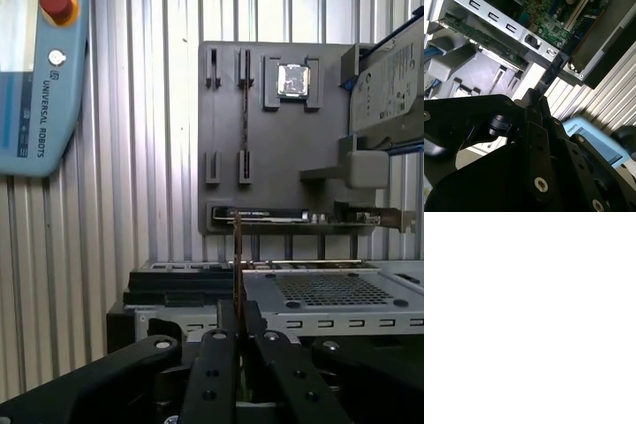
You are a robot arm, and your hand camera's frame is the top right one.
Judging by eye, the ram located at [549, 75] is 6.0 in from the camera.
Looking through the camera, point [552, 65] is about 6.1 in away.
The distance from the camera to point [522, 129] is 3.8 in.
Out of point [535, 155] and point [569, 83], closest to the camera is point [535, 155].
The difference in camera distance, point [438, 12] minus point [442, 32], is -4.3 in.
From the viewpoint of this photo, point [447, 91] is 16.1 in away.
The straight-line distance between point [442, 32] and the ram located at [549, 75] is 12.1 in.
